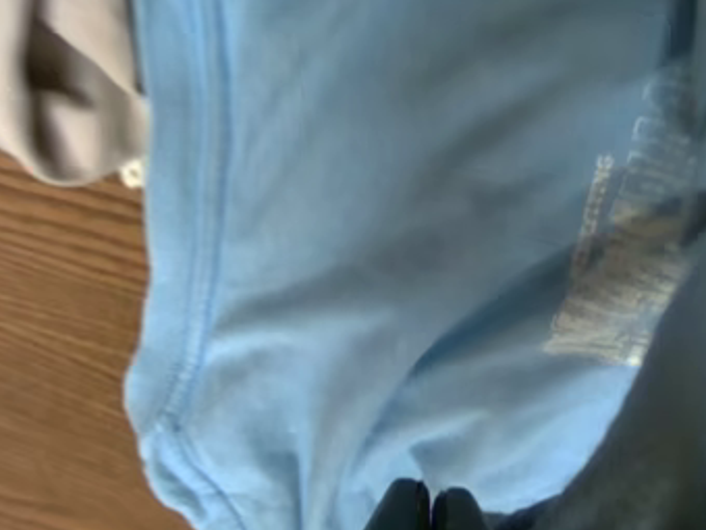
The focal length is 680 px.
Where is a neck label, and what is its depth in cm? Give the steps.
Position in the image: (630, 244)
Endpoints: (600, 360), (683, 64)
Apparent span = √((683 - 600)² + (360 - 64)²) = 307 px
True span ≈ 7.8 cm
Distance = focal length · true span / apparent span = 680 · 7.8 / 307 = 17.3 cm
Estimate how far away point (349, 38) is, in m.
0.168
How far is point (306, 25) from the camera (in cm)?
16.8
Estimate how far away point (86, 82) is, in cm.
16.4
